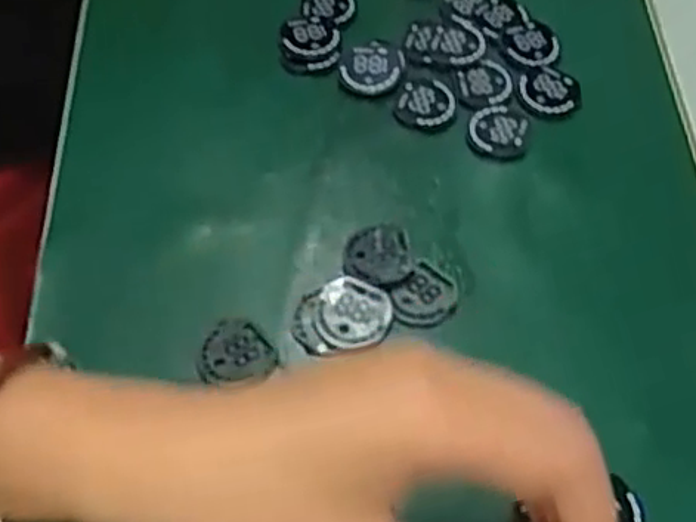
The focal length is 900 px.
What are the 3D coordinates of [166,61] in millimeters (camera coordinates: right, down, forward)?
(-91, -100, 452)

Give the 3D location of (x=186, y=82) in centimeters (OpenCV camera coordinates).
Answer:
(-7.9, -8.8, 44.2)

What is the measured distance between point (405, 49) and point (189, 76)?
10.8cm

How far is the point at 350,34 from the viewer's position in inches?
17.87

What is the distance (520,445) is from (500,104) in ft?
0.823

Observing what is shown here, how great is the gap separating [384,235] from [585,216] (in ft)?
0.301

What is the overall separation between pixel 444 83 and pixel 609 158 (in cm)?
8.9

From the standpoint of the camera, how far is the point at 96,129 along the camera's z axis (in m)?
0.425

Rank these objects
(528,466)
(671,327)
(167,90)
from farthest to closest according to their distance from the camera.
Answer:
(167,90), (671,327), (528,466)

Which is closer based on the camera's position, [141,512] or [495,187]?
[141,512]

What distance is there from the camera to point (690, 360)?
36.7cm

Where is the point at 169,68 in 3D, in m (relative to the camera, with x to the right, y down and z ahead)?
(-0.089, -0.096, 0.448)

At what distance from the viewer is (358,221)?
15.58 inches

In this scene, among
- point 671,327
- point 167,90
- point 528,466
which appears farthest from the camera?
point 167,90

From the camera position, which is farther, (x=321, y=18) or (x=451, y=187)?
(x=321, y=18)

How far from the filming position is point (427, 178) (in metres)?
0.408

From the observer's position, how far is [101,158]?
0.415 m

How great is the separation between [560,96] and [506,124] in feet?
0.114

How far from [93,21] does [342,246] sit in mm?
195

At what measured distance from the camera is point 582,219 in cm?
40.0

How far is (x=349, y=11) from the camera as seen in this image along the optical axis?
465mm

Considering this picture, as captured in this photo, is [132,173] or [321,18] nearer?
[132,173]

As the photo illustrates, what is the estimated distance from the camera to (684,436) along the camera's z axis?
0.353 metres
